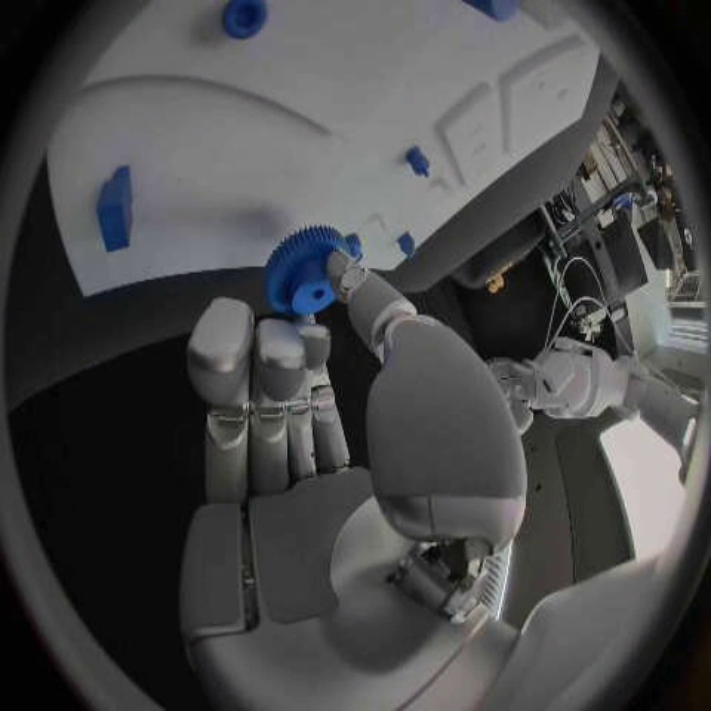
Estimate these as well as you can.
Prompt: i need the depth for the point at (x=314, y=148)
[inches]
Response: 3.7 in.

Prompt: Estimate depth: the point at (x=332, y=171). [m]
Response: 0.115 m.

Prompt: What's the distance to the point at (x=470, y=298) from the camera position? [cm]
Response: 219.1 cm.

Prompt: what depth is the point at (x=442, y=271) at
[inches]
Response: 21.5 in.

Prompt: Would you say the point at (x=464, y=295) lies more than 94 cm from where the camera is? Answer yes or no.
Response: Yes.

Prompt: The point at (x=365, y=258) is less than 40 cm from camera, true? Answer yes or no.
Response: Yes.

